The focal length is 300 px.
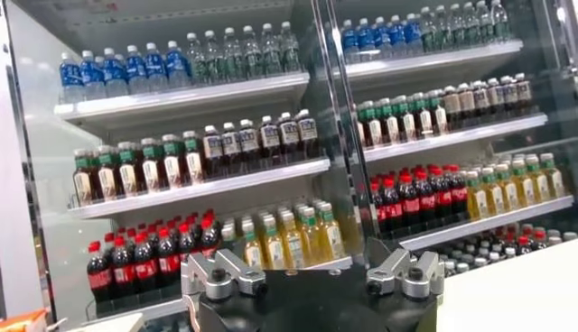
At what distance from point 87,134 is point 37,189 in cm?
36.6

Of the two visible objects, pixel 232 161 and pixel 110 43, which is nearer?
pixel 232 161

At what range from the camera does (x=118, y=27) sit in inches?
45.65

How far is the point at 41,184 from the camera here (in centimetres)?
88.8

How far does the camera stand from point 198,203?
4.275 feet

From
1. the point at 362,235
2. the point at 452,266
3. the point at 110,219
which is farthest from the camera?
the point at 110,219

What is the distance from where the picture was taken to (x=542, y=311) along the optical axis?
423mm

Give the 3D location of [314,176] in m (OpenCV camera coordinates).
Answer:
(0.115, 0.026, 1.349)

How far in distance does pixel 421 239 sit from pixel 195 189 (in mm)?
830

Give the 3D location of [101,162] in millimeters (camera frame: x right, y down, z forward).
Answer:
(-634, -26, 1000)

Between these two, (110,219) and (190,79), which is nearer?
(190,79)

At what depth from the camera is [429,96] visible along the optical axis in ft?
4.002

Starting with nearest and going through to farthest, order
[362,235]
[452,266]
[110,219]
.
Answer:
[362,235], [452,266], [110,219]

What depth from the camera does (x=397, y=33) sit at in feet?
3.937

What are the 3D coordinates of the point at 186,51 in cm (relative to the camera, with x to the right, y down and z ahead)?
(-41.8, -48.3, 120.6)

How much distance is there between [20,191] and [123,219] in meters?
0.623

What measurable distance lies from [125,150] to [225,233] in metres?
0.452

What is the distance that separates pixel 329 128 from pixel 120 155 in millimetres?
727

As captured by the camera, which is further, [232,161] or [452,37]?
[452,37]

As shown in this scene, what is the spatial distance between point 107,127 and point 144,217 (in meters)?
0.401

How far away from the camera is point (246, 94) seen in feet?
3.703

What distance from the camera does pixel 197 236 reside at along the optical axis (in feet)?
3.338

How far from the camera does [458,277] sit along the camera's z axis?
22.54 inches
